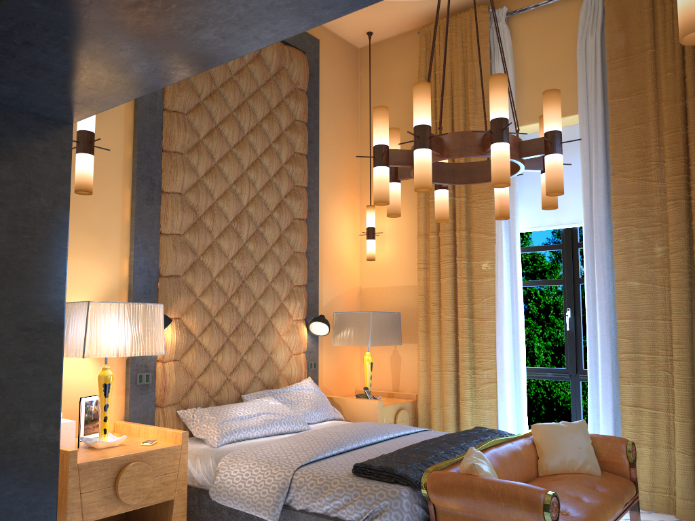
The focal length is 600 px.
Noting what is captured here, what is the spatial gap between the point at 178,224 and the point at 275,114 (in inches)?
57.3

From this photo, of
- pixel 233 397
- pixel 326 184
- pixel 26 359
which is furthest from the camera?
pixel 326 184

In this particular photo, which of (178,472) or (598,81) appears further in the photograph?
(598,81)

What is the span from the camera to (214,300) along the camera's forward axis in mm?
4419

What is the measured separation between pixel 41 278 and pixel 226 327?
227 cm

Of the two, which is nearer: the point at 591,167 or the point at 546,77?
the point at 591,167

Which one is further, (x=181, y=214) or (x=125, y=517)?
(x=181, y=214)

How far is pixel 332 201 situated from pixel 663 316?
118 inches

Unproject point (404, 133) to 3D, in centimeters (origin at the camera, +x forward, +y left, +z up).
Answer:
(586, -55, 136)

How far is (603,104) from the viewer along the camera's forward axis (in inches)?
183

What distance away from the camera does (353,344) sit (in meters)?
5.17

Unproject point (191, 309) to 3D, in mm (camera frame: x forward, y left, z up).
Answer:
(4282, 1108, -255)

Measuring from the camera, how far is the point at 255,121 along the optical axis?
4.88 m

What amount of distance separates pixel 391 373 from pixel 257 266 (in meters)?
1.78

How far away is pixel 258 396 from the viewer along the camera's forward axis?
4.64 meters

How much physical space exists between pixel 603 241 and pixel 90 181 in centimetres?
355

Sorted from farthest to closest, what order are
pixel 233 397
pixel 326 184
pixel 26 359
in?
pixel 326 184
pixel 233 397
pixel 26 359

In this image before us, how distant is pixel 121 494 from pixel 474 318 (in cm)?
311

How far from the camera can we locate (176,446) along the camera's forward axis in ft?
11.1

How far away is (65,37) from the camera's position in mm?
1710

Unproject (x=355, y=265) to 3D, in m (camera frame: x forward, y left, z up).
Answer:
(6.02, -0.08, 0.08)

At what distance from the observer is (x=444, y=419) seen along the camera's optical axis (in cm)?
513

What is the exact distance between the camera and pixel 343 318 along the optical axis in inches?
208
